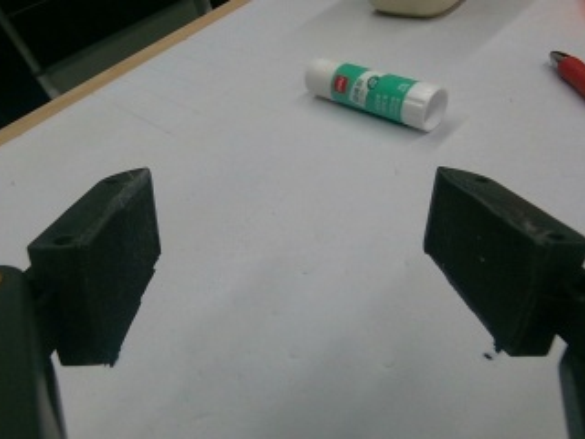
From where the picture was taken, the glue stick at (403, 99) is about twenty-three centimetres away.
